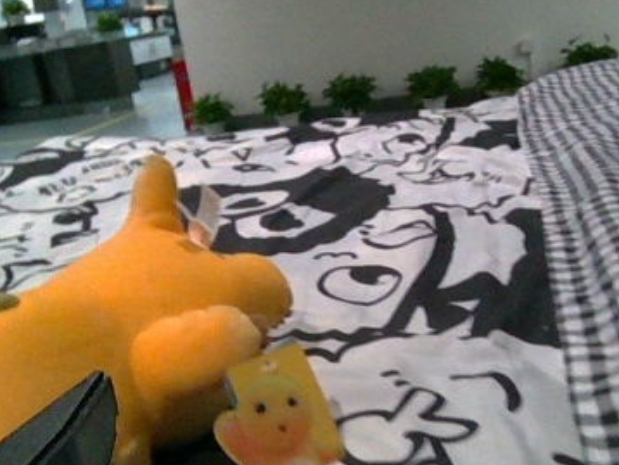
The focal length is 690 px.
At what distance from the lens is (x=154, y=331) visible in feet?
1.091

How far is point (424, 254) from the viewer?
661 mm

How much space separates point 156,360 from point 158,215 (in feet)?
0.484

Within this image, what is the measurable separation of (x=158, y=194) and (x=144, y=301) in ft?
0.454

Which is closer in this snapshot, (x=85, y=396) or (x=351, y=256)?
(x=85, y=396)

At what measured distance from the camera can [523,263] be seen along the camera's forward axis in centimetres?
60.7

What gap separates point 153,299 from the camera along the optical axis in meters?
0.352

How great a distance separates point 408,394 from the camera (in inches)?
15.48

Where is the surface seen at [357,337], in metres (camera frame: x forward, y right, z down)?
(0.495, 0.035, 0.076)

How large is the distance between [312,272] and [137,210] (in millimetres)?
235

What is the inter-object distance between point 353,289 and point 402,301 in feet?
0.173

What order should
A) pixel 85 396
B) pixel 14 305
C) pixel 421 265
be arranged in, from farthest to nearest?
1. pixel 421 265
2. pixel 14 305
3. pixel 85 396

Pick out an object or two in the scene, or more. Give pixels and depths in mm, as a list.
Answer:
- toy [75, 351]: 304 mm

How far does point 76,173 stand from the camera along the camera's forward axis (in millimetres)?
1319

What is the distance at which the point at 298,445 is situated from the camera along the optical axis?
1.088ft

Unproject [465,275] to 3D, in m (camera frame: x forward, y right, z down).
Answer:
(0.601, 0.138, 0.038)

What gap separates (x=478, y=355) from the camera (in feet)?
1.453
